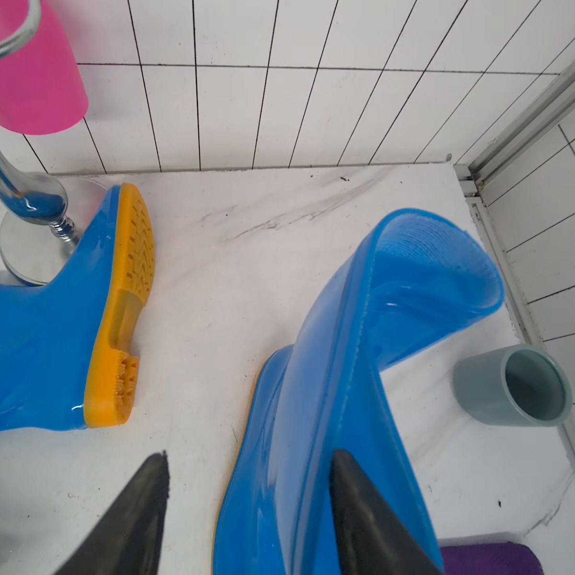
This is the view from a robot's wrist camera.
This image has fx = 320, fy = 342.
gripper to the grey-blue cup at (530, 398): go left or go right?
Right.
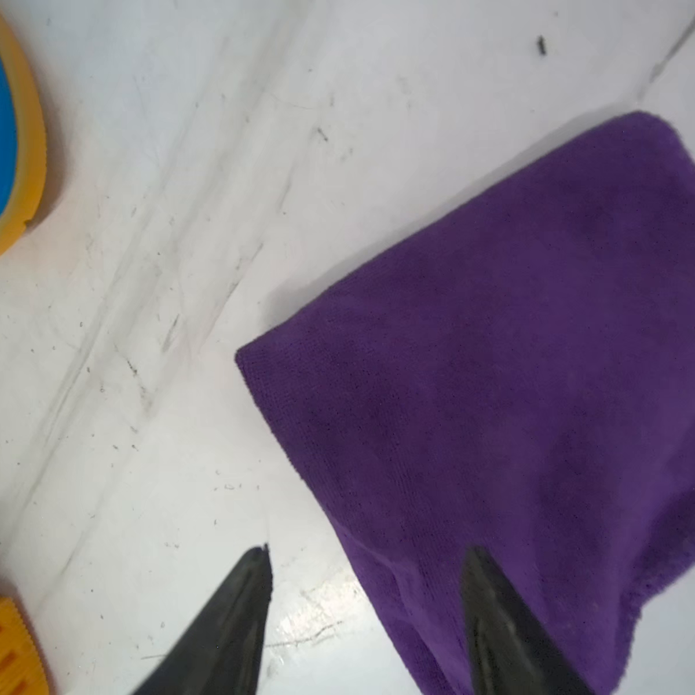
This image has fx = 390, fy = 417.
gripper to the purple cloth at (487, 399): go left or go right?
Right.
